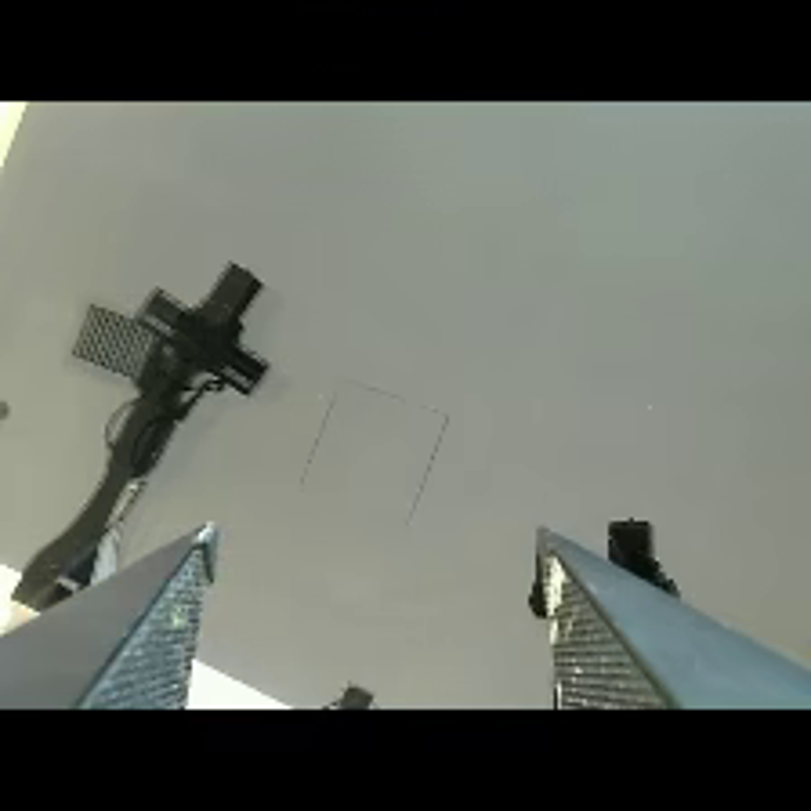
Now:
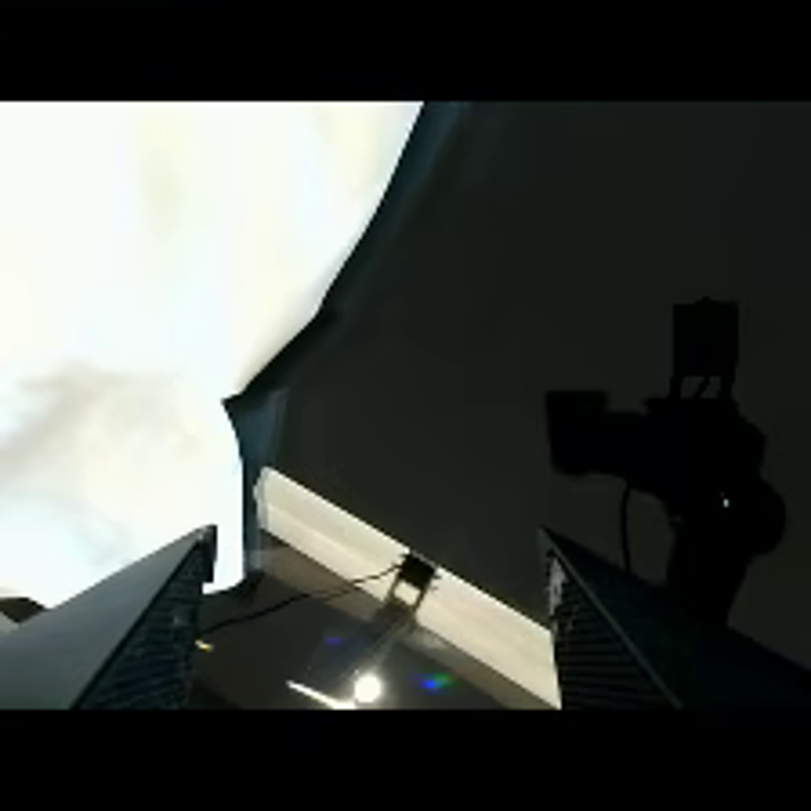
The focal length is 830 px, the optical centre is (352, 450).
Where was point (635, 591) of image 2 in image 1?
on the gripper
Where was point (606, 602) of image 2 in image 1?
on the gripper
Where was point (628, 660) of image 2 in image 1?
on the gripper
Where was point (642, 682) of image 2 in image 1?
on the gripper
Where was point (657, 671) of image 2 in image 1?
on the gripper
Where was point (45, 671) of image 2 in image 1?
on the gripper
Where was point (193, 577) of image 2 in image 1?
on the gripper
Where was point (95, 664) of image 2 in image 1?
on the gripper
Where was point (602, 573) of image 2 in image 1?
on the gripper
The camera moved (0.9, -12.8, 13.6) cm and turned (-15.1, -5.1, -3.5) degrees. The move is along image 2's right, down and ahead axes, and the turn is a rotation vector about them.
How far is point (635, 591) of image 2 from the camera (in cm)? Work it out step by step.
In image 1: it moves with the camera, so can't triangulate
Depth ≈ 13.7 cm
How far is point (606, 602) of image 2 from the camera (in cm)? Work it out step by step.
In image 1: it moves with the camera, so can't triangulate
Depth ≈ 13.2 cm
